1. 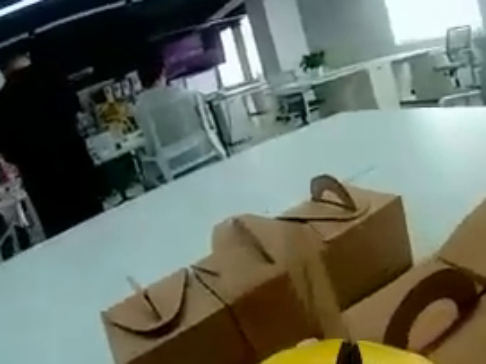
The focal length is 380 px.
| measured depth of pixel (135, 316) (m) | 0.3 |
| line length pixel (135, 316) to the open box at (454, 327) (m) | 0.2 |
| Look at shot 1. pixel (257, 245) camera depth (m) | 0.3 |
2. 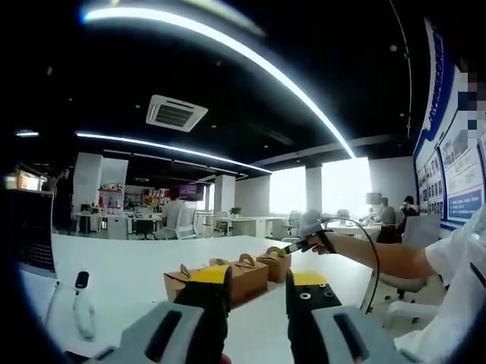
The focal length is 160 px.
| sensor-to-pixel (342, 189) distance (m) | 4.2 |
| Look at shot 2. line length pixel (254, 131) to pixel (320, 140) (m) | 1.8 |
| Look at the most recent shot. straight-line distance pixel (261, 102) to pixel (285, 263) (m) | 2.6 |
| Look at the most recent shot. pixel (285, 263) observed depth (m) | 0.5 |
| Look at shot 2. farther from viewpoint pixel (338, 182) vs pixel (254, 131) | pixel (338, 182) |
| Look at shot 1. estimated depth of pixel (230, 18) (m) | 5.8 |
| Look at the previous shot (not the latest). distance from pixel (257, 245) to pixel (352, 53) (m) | 5.8 |
